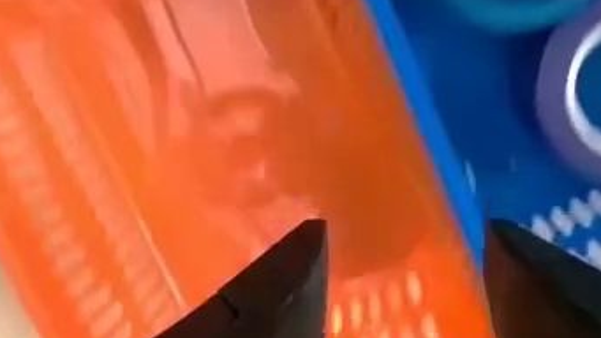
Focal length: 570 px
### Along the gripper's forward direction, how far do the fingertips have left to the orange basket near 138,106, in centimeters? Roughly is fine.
9

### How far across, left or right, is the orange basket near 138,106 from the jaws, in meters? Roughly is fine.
0.09 left

